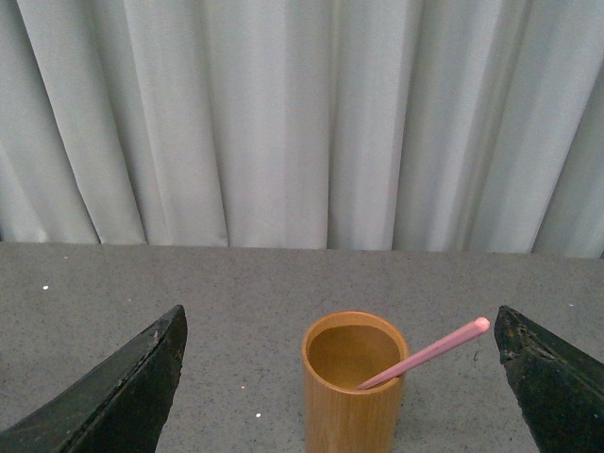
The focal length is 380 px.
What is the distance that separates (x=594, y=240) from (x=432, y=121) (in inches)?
13.48

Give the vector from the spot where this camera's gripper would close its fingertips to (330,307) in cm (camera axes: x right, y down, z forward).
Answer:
(3.1, 8.1, 41.3)

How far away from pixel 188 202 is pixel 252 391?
31.7 cm

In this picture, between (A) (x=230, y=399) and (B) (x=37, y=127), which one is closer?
(A) (x=230, y=399)

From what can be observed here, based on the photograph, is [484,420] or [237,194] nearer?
[484,420]

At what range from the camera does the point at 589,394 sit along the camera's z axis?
71 millimetres

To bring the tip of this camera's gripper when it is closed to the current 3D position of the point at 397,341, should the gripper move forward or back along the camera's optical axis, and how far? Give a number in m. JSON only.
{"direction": "forward", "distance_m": 0.196}

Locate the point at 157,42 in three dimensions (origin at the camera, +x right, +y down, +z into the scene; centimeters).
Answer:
(-18.1, -23.5, 46.5)

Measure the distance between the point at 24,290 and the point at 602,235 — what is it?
904 millimetres

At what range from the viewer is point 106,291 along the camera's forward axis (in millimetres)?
542

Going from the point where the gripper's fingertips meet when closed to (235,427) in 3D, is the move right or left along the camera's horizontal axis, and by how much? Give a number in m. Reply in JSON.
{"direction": "left", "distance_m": 0.073}

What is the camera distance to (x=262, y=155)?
0.567 m

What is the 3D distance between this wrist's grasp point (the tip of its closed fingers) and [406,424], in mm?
331

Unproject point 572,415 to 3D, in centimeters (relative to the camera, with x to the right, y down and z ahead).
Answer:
(5.4, 3.7, 7.5)

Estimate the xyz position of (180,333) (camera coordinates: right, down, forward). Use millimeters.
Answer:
(-31, 26, 96)

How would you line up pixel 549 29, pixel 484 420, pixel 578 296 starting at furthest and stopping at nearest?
pixel 578 296 → pixel 549 29 → pixel 484 420

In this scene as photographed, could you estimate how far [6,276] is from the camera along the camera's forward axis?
57.2cm

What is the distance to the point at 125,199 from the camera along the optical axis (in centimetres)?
60.1

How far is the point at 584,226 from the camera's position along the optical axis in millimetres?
616

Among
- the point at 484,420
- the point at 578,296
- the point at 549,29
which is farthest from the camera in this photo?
the point at 578,296

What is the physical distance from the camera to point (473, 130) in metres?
0.544

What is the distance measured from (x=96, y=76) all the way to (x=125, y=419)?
1.833 ft

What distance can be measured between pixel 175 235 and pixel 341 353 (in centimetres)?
40.0

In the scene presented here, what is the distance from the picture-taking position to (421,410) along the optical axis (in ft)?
1.250

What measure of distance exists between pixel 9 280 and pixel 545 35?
84.1 cm

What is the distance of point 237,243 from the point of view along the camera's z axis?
658 mm
